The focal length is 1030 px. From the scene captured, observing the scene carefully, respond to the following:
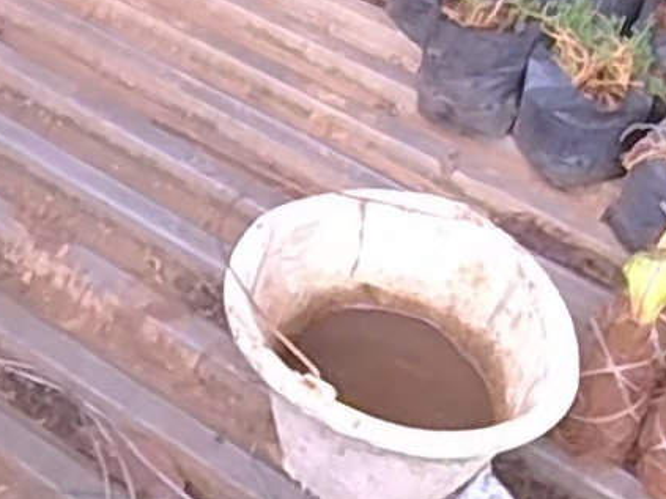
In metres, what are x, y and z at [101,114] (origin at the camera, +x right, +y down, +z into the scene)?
(-0.241, -0.142, 1.100)

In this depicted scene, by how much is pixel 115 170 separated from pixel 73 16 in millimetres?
248

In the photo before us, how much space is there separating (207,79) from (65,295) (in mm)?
309

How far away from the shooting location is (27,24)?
1185mm

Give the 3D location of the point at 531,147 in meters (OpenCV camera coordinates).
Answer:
(0.200, -0.103, 1.030)

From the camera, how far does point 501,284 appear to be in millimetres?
789

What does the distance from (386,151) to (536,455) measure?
0.372 meters

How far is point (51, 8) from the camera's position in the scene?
3.939ft

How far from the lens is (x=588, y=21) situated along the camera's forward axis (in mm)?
1005

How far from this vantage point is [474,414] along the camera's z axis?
0.793 meters

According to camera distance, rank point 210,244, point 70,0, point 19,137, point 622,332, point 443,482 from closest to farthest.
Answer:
point 443,482 → point 622,332 → point 210,244 → point 19,137 → point 70,0

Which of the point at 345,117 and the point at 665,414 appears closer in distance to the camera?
the point at 665,414

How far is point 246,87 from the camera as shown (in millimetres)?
1139

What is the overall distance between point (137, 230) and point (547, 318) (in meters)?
0.435

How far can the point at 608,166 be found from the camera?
1.004m

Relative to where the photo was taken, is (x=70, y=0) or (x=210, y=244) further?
(x=70, y=0)

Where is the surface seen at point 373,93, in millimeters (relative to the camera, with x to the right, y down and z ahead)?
(46, -174, 1146)

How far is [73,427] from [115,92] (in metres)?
0.399

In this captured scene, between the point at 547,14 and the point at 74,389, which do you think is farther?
the point at 547,14

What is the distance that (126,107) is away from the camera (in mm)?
1108

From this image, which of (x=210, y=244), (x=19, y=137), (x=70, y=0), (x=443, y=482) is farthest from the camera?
(x=70, y=0)

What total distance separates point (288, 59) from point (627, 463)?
1.961 feet

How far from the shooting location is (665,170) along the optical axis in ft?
2.995
